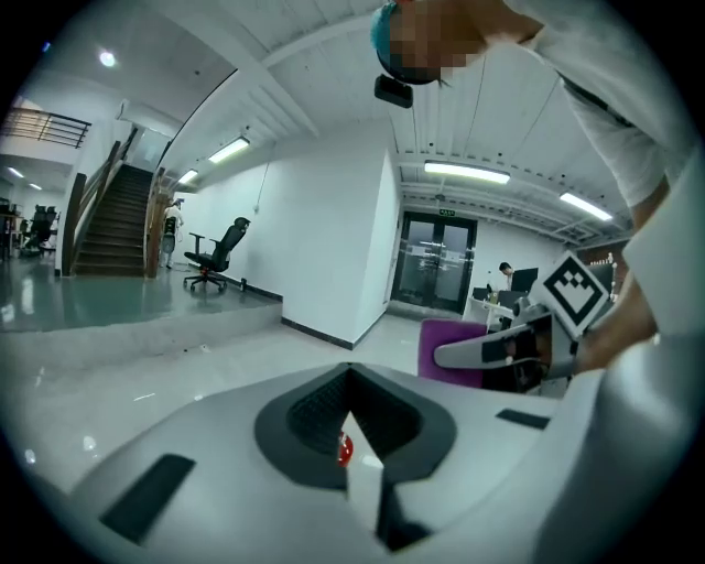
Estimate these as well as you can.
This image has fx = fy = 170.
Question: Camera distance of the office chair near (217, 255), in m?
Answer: 1.843 m

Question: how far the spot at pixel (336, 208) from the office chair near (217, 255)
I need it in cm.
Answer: 166.8 cm

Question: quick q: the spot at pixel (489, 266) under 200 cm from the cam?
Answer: no

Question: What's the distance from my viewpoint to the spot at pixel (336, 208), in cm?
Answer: 179.3 cm

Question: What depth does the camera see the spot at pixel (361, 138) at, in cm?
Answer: 167.9 cm

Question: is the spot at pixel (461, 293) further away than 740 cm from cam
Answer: no

